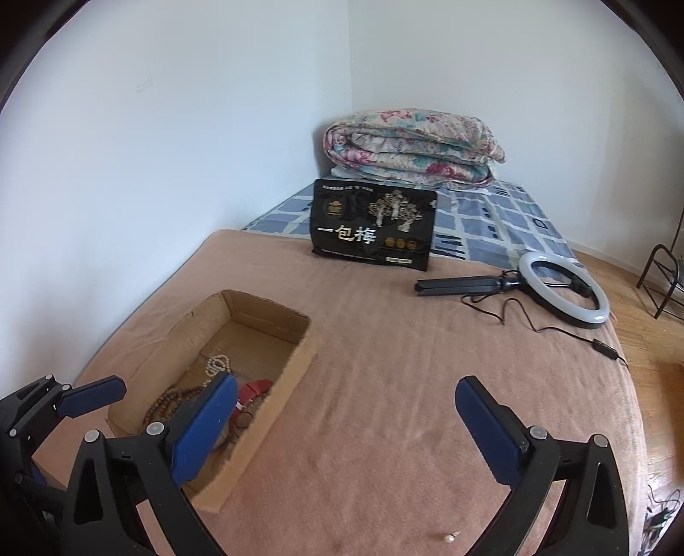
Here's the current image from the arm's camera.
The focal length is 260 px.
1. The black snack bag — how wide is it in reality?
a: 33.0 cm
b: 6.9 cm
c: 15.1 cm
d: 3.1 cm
c
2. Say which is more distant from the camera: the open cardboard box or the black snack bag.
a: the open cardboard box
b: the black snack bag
b
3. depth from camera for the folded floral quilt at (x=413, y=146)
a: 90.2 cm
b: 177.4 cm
a
